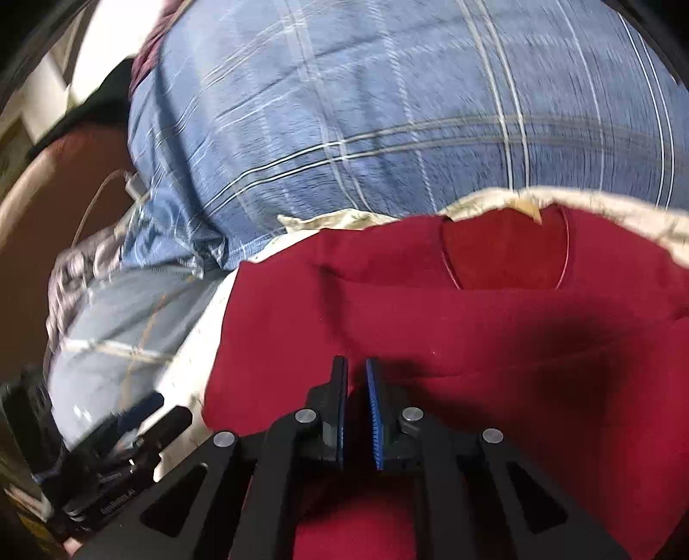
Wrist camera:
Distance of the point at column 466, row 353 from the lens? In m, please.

0.130

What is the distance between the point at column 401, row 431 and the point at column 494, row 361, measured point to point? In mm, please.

76

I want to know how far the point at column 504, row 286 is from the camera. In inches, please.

6.2

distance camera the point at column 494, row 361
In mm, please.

121

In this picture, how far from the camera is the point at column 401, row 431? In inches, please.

2.9

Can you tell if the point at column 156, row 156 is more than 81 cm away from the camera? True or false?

false

